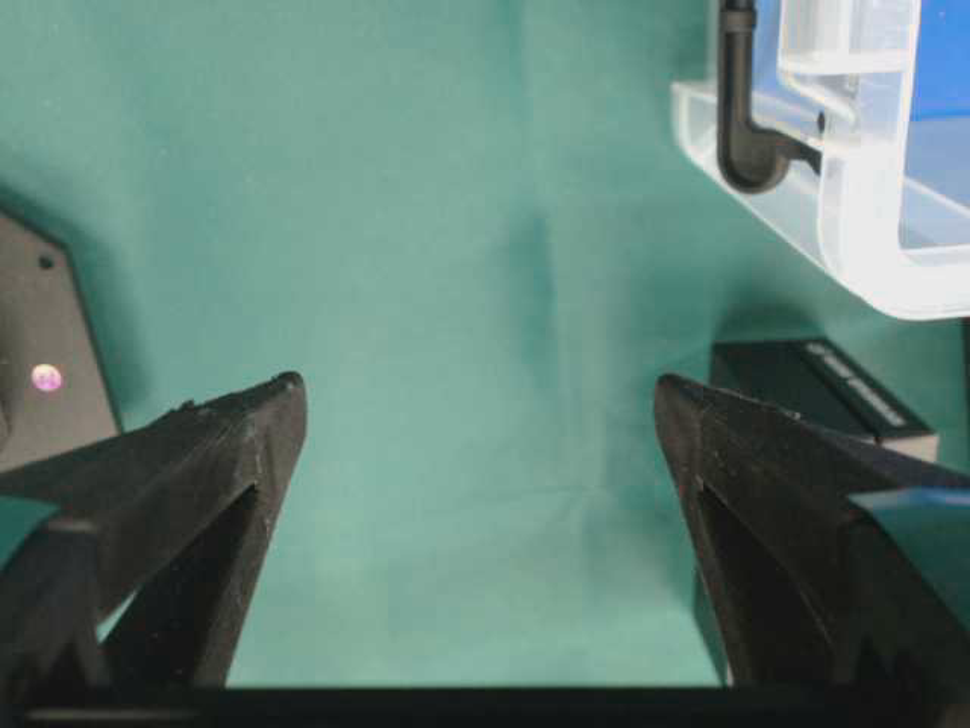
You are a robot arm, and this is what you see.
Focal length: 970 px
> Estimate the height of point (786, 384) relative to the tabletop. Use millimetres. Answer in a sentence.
Relative to the tabletop, the height of point (786, 384) is 42mm.
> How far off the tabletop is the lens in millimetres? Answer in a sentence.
The lens's height over the tabletop is 366mm.
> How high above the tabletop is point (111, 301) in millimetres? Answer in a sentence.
Point (111, 301) is 0mm above the tabletop.
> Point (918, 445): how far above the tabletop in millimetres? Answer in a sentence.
Point (918, 445) is 89mm above the tabletop.
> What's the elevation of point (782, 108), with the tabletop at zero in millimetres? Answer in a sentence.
Measured up from the tabletop, point (782, 108) is at 107mm.
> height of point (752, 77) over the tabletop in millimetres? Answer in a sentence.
Point (752, 77) is 96mm above the tabletop.
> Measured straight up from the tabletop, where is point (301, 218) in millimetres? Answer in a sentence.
Measured up from the tabletop, point (301, 218) is at 0mm.
